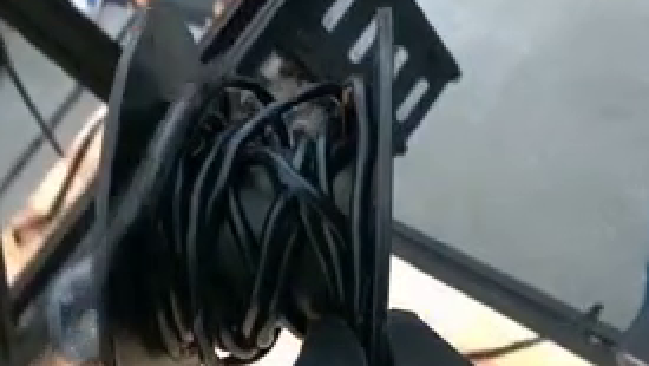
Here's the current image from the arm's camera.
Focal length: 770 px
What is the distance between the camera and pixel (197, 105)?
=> approx. 12.2 cm
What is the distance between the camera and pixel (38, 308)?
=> approx. 60.5 cm
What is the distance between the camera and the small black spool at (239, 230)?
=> approx. 11.5 cm
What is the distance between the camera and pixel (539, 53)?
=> approx. 148.9 cm
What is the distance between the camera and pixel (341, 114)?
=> approx. 11.7 cm
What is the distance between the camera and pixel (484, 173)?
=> approx. 139.3 cm
